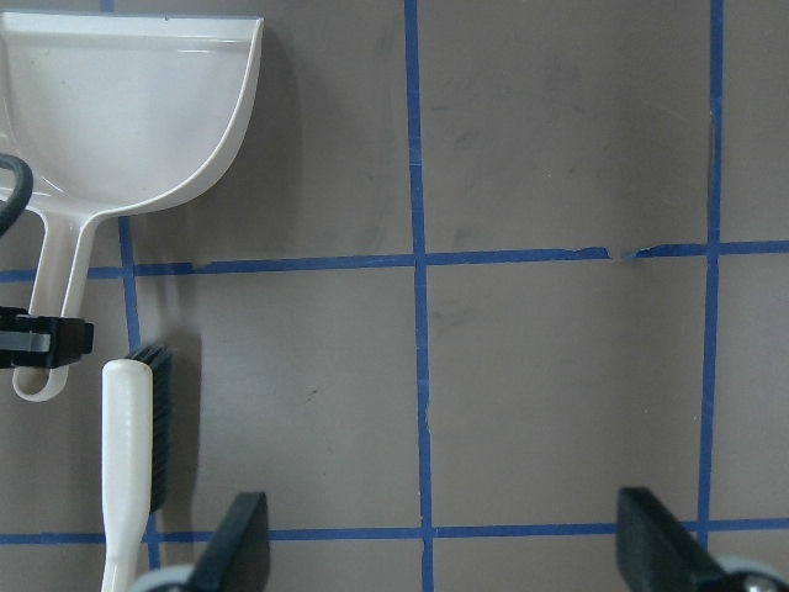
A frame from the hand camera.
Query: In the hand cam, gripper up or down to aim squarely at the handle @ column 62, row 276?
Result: up
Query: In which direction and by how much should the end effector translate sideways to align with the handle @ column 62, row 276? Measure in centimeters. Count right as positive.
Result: -25.8
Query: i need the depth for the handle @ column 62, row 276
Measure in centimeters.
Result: 41.6
